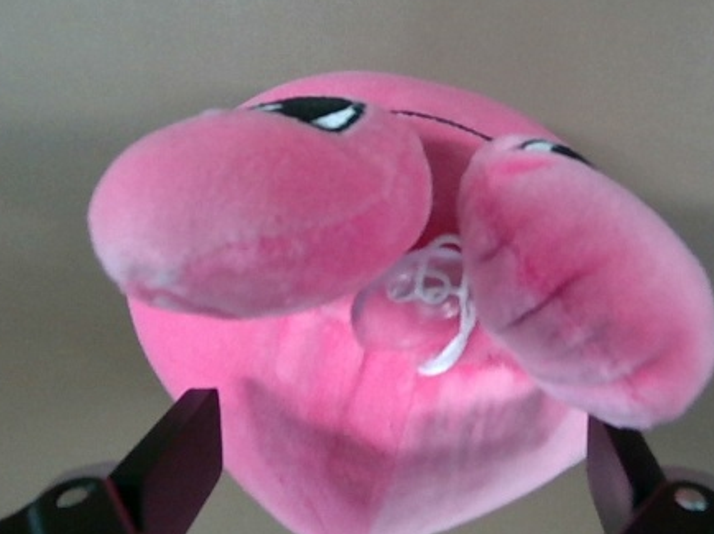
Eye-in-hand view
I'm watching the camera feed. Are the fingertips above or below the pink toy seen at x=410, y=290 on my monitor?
below
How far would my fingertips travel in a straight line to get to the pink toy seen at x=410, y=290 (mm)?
approx. 53 millimetres
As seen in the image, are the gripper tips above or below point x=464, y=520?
above
